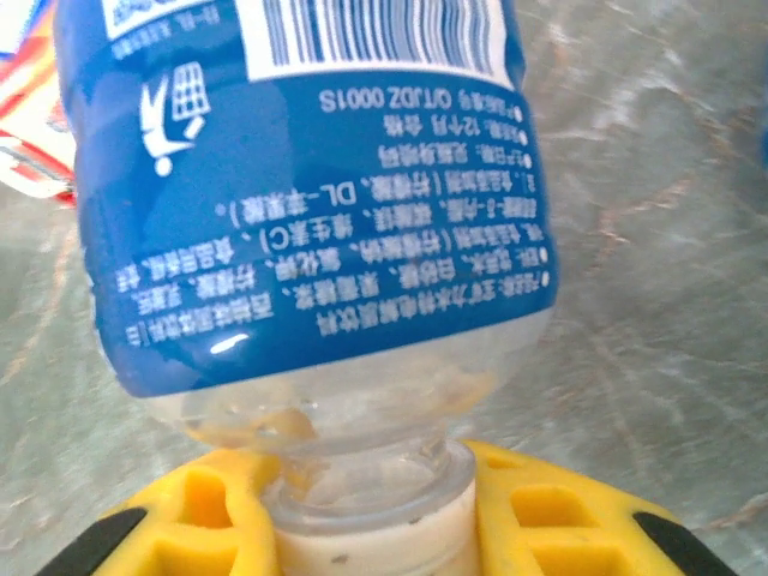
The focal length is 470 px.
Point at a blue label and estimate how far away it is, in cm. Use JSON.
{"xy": [310, 177], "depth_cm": 5.9}
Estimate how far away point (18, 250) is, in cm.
31.7
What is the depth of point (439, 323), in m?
0.063
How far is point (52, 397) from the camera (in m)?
0.272
